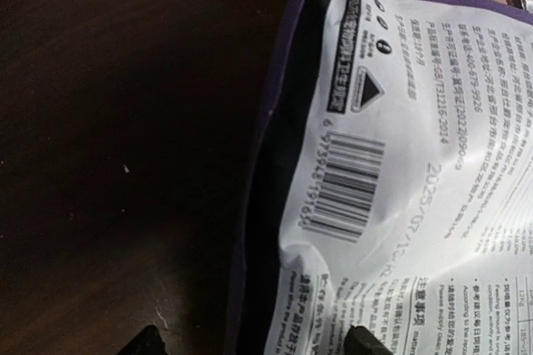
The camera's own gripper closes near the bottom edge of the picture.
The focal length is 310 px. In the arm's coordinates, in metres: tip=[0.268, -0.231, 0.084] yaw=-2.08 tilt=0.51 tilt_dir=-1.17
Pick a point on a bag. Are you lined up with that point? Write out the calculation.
Bag: at (386, 225)
Spot straight below the gripper: (254, 344)
Error right in the picture ≈ 0.034 m
Error up in the picture ≈ 0.042 m
Picture right, in the arm's axes = (cos(yaw), sin(yaw)) = (cos(-2.08), sin(-2.08)) = (-0.487, -0.873)
Picture up, in the arm's axes = (-sin(yaw), cos(yaw)) = (0.873, -0.487)
Move = error right · picture right + error up · picture up = 0.034 · (-0.487, -0.873) + 0.042 · (0.873, -0.487) = (0.020, -0.050) m
New position = tip + move = (0.268, -0.231) + (0.020, -0.050) = (0.288, -0.281) m
Length of the move = √(0.020² + (-0.050)²) = 0.054 m
Lined up (within 0.02 m)? 0.054 ≥ 0.02, so no
